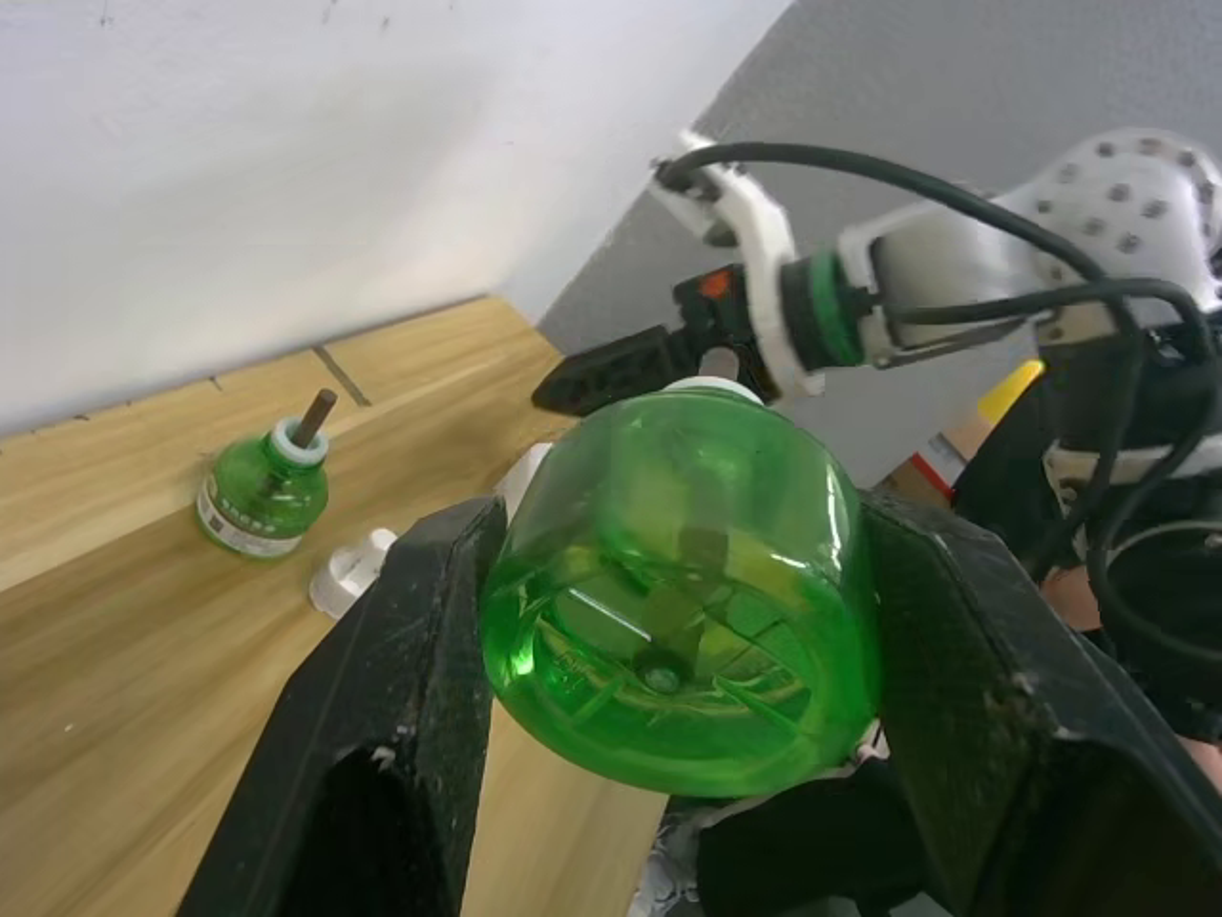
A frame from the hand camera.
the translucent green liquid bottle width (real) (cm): 4.3
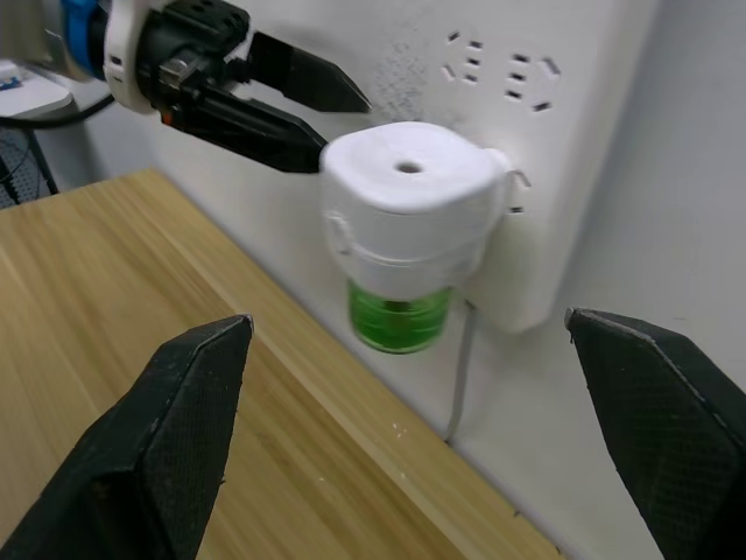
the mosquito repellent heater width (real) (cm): 6.8
